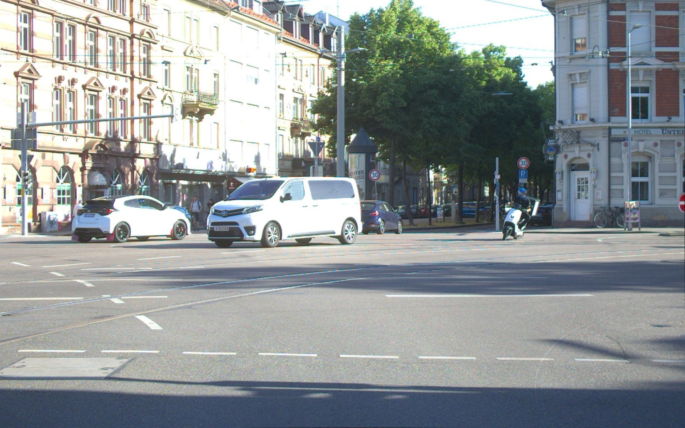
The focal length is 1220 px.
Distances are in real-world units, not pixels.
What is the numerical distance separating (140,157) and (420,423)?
218 ft

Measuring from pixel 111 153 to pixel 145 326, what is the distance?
188 ft

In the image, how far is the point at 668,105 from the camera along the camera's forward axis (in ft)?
189

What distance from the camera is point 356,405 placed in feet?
27.9

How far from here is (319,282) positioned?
62.3 feet

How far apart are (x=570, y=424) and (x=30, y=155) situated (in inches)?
2195

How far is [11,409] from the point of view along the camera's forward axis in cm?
804

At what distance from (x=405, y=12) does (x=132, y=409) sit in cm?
6274

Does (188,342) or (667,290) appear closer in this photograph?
(188,342)

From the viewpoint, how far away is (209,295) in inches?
659

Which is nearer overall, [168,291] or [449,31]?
[168,291]

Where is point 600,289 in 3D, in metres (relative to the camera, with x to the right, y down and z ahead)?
(3.93, 1.19, 18.42)

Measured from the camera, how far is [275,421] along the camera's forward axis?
314 inches

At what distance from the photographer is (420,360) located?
1078 centimetres

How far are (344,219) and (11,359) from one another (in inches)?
927

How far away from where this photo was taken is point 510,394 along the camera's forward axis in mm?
9079

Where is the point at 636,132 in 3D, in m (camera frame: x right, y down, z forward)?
(13.89, -3.58, 57.37)

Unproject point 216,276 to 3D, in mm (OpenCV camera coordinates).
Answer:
(-2069, 1115, 20346)

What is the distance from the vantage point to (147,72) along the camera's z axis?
73.7 m

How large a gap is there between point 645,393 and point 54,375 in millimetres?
4539

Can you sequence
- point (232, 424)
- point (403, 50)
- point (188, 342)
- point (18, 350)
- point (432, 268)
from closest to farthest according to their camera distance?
point (232, 424), point (18, 350), point (188, 342), point (432, 268), point (403, 50)

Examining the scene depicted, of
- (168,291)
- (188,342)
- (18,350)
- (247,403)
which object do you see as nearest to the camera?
(247,403)

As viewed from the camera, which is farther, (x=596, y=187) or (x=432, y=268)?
(x=596, y=187)
